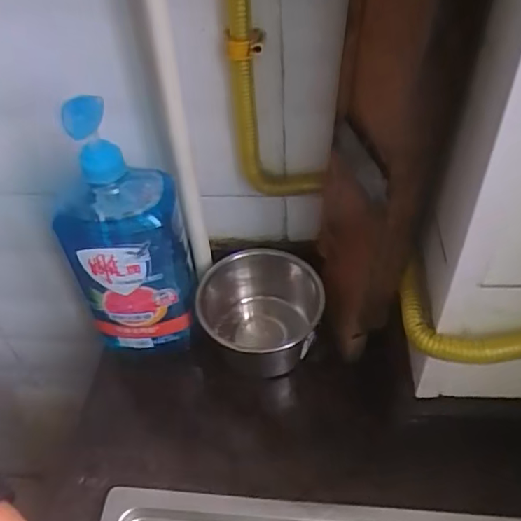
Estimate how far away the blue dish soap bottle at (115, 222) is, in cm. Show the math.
Opposite edges: (88, 95), (145, 349)
Physical span ≈ 24.2 cm
Span in the image = √((145 − 88)² + (349 − 95)²) = 260 px
Focal length ≈ 550 px
Distance from the camera = focal length × physical span ÷ span in the image = 550 × 24.2 ÷ 260 = 51.2 cm
